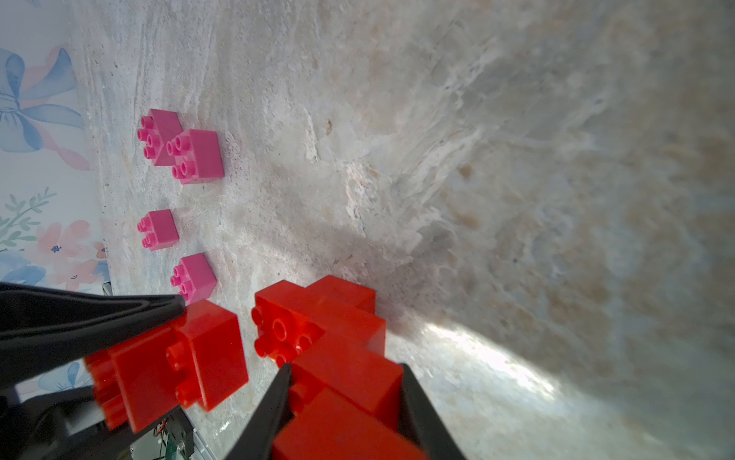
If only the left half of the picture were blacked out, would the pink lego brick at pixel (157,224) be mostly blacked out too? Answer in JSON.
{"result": "yes"}

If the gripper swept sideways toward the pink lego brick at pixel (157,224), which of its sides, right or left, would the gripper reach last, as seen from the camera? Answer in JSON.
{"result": "left"}

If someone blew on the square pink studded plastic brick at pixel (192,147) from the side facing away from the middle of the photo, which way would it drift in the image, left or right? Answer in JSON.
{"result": "right"}

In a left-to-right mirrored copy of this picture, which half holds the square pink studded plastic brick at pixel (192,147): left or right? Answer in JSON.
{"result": "right"}

